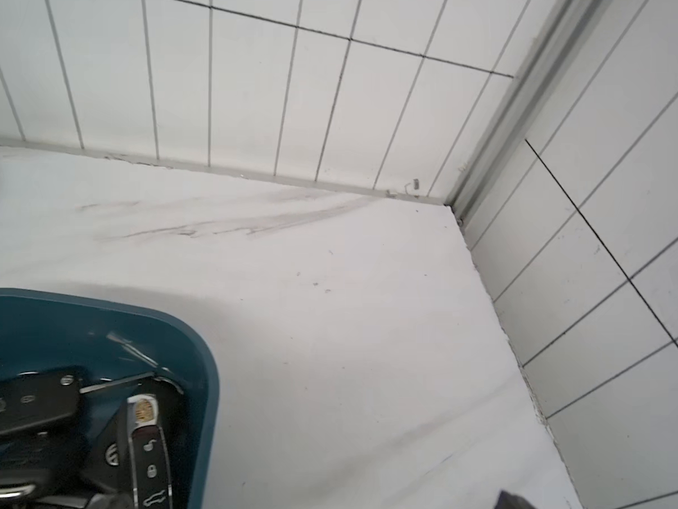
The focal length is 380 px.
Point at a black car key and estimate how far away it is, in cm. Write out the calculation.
Pixel: (28, 404)
Edge pixels: (5, 381), (19, 435)
Size in pixels = √((19 - 5)² + (435 - 381)²) = 56 px
Actual size ≈ 3.3 cm
Depth = focal length · actual size / size in pixels = 380 · 3.3 / 56 = 22.4 cm
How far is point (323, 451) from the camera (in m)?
0.255
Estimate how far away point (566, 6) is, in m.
0.348
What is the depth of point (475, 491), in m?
0.259
